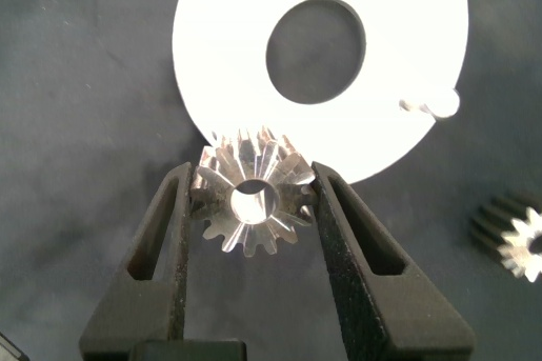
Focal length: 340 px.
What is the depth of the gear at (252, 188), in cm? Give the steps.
Real size ≈ 3.8 cm
Edge pixels: (247, 131), (258, 244)
Size in pixels = √((258 − 247)² + (244 − 131)²) = 114 px
Distance = focal length × real size / size in pixels = 340 × 3.8 / 114 = 11.3 cm
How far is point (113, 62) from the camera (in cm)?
17.6
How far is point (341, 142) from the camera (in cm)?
17.6
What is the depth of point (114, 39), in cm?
17.2
